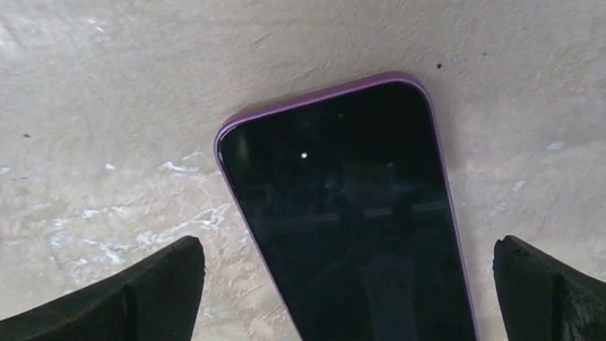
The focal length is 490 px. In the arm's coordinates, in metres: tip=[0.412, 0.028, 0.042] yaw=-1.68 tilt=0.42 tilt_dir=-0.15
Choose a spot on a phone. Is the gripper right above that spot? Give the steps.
Phone: at (329, 157)
Spot straight below the gripper: (348, 207)
Gap right in the image ≈ -0.006 m
Gap up in the image ≈ 0.019 m
Image right, in the arm's axes = (cos(yaw), sin(yaw)) = (cos(-1.68), sin(-1.68)) = (-0.109, -0.994)
Image up, in the arm's axes = (-sin(yaw), cos(yaw)) = (0.994, -0.109)
Move = gap right × image right + gap up × image up = -0.006 × (-0.109, -0.994) + 0.019 × (0.994, -0.109) = (0.020, 0.004) m
Goal = tip + move = (0.412, 0.028) + (0.020, 0.004) = (0.432, 0.032) m
Distance to move = √(0.020² + 0.004²) = 0.02040 m
Lined up (within 0.02 m)? 0.02040 ≥ 0.02, so no
